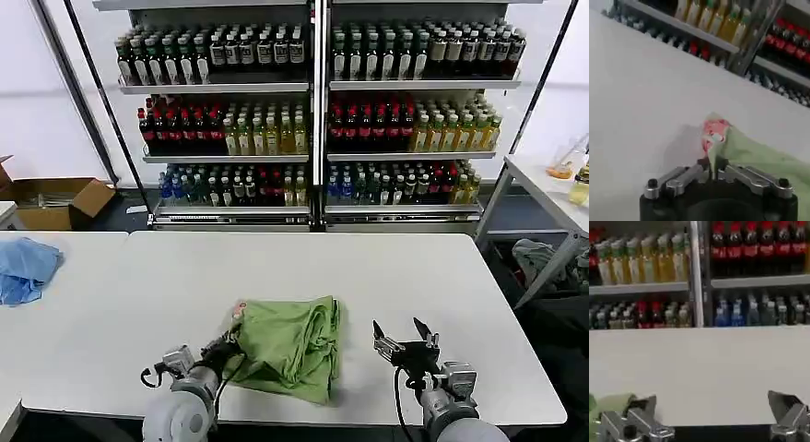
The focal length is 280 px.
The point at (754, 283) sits 4.3 ft from the camera.
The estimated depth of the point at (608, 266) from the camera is 4.5 ft.
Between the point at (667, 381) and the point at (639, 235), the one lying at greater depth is the point at (639, 235).
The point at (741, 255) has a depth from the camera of 4.3 ft.
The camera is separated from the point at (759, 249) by 4.2 ft.
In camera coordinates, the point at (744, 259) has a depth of 4.3 ft.
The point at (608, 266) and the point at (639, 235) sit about 0.8 ft from each other.
